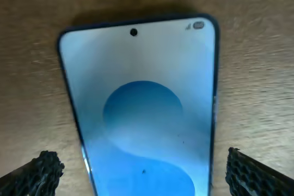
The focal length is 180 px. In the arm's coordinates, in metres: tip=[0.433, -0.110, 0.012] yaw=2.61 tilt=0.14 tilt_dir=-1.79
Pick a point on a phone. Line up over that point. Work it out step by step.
Phone: at (141, 109)
Spot straight below the gripper: (143, 152)
Offset right in the picture: about -0.001 m
Offset up in the picture: about 0.027 m
Picture right, in the arm's axes = (cos(yaw), sin(yaw)) = (cos(2.61), sin(2.61)) = (-0.862, 0.507)
Picture up, in the arm's axes = (-sin(yaw), cos(yaw)) = (-0.507, -0.862)
Move = offset right * picture right + offset up * picture up = -0.001 * (-0.862, 0.507) + 0.027 * (-0.507, -0.862) = (-0.013, -0.024) m
Target = tip + move = (0.433, -0.110) + (-0.013, -0.024) = (0.420, -0.134) m
Length of the move = sqrt((-0.013)^2 + (-0.024)^2) = 0.027 m
Lined up already (within 0.02 m)? 0.027 >= 0.02, so no
